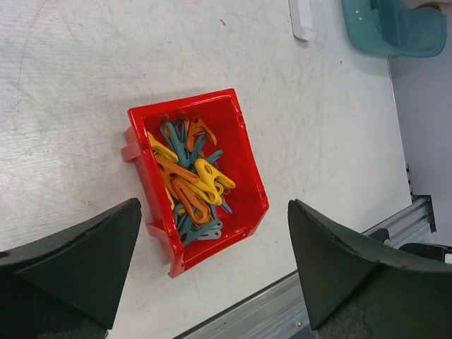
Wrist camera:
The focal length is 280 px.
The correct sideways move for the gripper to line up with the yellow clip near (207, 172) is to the left.
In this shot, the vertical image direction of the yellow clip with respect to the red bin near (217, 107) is down.
